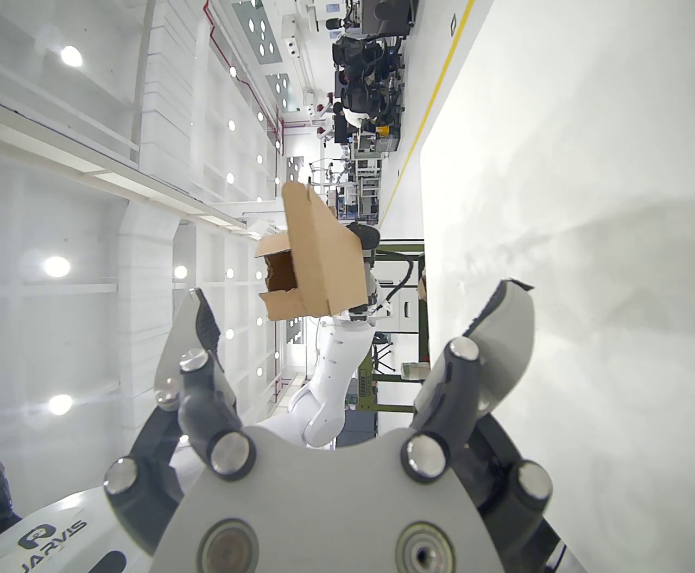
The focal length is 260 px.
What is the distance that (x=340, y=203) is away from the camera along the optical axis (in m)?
4.365

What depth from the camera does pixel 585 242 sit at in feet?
0.646

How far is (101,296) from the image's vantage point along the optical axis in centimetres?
331.5

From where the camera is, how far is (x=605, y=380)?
0.587ft

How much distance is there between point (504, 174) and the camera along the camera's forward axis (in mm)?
310

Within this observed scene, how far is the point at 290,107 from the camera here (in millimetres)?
5363

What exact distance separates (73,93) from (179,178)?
1474 mm

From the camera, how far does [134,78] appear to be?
3333 mm

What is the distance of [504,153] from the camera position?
0.307 m

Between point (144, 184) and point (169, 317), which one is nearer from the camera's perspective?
point (144, 184)

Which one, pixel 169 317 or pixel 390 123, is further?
pixel 169 317

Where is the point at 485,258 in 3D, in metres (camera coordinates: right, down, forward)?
(0.205, -0.021, 0.364)

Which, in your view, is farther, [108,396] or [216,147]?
[216,147]

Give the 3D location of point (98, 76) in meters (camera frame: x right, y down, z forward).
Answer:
(-3.023, -2.452, 2.918)

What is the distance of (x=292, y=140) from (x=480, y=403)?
616.3 centimetres

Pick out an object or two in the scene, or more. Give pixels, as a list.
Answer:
- carton (320, 261)

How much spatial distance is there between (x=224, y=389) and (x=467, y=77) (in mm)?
512

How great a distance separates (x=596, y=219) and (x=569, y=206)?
1.24 inches
